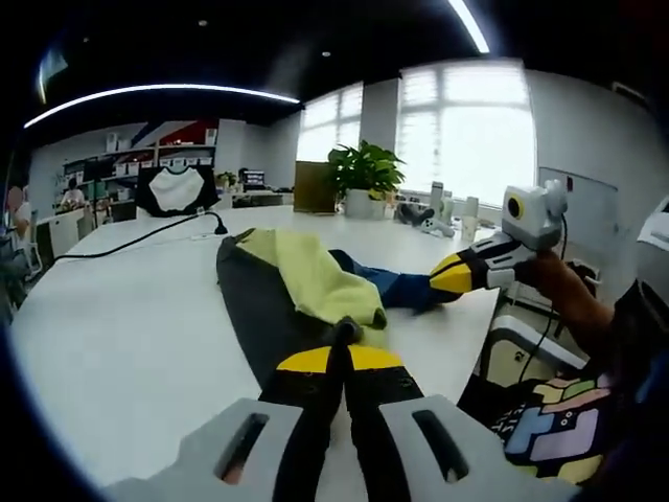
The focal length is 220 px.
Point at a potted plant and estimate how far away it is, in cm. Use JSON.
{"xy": [366, 173], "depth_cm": 93.0}
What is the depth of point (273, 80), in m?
2.85
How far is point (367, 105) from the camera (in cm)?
271.3
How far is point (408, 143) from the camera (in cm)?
245.7
